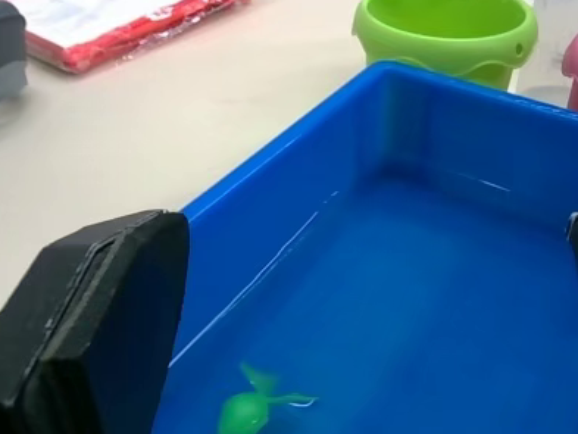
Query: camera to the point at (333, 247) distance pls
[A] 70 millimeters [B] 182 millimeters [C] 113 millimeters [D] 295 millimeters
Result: D
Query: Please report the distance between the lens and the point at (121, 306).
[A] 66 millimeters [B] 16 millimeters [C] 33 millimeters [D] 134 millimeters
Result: A
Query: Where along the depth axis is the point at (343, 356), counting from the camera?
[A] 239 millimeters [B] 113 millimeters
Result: A
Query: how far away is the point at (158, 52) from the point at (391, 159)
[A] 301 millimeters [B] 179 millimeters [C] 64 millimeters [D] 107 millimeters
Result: A
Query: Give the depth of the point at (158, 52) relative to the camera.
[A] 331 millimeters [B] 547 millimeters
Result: B
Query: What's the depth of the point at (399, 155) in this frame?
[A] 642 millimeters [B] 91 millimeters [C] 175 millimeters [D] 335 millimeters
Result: D
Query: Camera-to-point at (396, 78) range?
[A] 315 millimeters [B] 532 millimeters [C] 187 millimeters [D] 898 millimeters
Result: A
